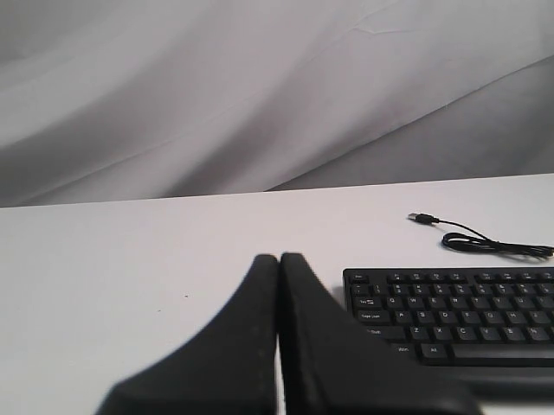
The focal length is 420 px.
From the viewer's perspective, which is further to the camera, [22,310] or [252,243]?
[252,243]

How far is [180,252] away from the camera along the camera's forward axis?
1.738 feet

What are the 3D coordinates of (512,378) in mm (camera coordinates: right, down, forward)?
(175, 141, 318)

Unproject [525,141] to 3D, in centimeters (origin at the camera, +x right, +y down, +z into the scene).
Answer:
(46.5, -8.8, 80.2)

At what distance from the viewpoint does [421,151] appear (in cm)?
81.5

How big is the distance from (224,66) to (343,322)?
64.5cm

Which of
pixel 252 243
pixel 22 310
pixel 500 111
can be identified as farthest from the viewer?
pixel 500 111

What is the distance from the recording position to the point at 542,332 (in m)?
0.342

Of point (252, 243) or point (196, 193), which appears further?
point (196, 193)

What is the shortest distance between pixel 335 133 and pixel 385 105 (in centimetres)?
9.9

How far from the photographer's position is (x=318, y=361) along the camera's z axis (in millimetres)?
67

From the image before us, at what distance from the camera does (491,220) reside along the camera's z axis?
1.789ft

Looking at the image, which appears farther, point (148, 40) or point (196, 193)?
point (196, 193)

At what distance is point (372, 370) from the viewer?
0.065 meters

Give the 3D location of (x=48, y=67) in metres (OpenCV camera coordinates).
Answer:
(-0.346, -0.185, 0.656)

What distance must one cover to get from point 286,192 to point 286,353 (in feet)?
1.835

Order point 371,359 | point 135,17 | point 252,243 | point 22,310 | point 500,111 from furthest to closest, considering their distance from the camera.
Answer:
1. point 500,111
2. point 135,17
3. point 252,243
4. point 22,310
5. point 371,359

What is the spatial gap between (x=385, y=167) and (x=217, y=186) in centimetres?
32.8

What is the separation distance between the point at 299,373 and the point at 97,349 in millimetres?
389

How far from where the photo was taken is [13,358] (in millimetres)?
394

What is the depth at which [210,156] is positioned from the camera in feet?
2.520

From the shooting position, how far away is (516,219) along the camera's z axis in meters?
0.544

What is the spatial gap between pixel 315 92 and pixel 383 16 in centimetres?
15.7
